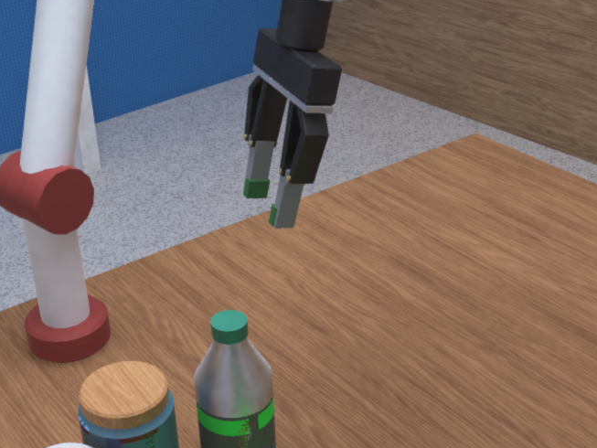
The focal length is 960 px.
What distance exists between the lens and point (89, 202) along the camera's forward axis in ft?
3.221

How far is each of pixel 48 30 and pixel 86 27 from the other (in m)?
0.037

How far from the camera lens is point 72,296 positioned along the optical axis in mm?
1019

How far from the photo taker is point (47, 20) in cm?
91.1

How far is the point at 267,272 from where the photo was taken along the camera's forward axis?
1.184m

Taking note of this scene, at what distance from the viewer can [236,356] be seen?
2.552 feet

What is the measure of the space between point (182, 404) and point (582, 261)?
0.531 metres

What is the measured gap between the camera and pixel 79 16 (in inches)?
36.10

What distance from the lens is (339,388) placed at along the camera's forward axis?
98.8cm

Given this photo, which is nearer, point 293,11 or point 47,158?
point 293,11

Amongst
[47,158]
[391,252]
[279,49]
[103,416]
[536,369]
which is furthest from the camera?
[391,252]

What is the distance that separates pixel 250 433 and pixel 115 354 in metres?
0.297

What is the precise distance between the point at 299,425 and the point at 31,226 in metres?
0.337

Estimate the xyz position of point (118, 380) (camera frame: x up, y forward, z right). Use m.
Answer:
(-0.127, 0.776, -0.146)

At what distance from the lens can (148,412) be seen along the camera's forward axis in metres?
0.748

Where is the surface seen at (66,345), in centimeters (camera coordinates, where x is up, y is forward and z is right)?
(-12.9, 102.0, -24.8)

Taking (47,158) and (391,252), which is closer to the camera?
(47,158)
